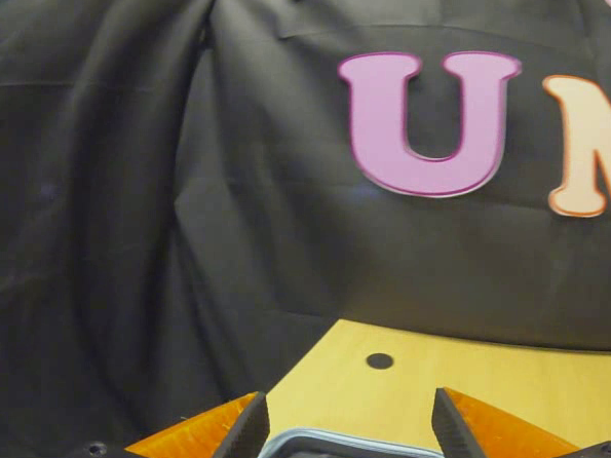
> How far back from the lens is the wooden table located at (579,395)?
33.3 centimetres.
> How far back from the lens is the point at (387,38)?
50.5 centimetres.
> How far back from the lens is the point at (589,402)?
30.9 centimetres.
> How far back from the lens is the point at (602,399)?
30.1 centimetres.
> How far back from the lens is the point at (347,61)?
54.8 centimetres.
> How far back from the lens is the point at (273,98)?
63.1 centimetres.
